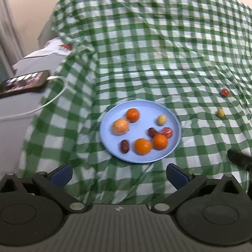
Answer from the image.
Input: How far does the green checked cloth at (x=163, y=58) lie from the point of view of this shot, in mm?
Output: 589
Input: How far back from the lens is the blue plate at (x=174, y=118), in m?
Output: 0.370
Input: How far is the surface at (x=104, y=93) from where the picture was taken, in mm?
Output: 481
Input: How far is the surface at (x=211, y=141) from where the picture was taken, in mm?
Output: 338
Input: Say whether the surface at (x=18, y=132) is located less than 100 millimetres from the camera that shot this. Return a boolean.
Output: False
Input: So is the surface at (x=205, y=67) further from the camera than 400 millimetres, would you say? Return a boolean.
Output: True
